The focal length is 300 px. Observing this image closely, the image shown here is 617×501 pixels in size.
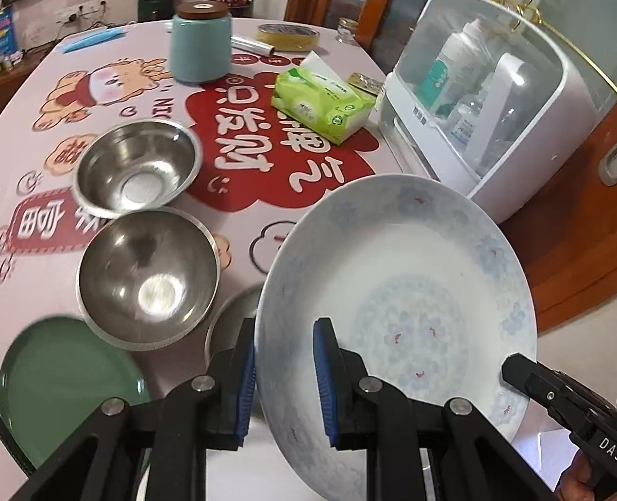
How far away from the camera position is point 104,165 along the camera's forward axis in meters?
0.28

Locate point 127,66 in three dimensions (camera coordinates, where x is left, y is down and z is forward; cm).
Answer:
(35.4, -37.5, 43.5)

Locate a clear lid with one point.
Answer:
[478, 98]

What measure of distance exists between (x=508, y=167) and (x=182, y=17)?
0.50m

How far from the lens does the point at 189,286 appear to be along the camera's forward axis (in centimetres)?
23.5

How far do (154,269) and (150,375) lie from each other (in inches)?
3.83

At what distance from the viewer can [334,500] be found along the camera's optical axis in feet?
0.30

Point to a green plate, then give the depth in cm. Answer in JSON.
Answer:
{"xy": [66, 389], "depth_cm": 18.4}

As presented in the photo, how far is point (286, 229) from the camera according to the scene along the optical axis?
33.4 cm

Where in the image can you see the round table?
(17, 311)

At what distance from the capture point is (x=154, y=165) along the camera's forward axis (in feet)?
1.07

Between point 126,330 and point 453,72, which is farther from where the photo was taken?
point 453,72

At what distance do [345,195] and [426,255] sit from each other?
0.07m

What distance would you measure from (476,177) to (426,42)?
0.22 metres

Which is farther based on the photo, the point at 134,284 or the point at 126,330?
the point at 134,284

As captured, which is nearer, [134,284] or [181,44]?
[134,284]

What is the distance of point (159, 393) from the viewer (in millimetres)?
219

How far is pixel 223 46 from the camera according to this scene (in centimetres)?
39.8

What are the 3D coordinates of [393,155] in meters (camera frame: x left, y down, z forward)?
(-0.139, -0.152, 0.454)

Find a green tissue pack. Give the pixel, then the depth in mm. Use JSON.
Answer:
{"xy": [318, 105], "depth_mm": 391}

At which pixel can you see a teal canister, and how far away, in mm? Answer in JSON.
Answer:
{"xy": [201, 47], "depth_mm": 375}

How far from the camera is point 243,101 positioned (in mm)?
435
